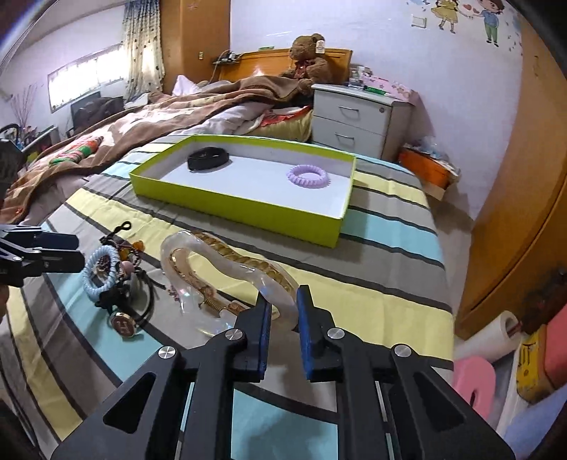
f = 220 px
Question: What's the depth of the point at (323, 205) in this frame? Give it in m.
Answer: 0.24m

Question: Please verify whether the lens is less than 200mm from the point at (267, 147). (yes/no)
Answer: no

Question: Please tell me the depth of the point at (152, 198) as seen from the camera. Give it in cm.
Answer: 24cm

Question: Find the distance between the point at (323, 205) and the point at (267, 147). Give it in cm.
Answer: 14cm

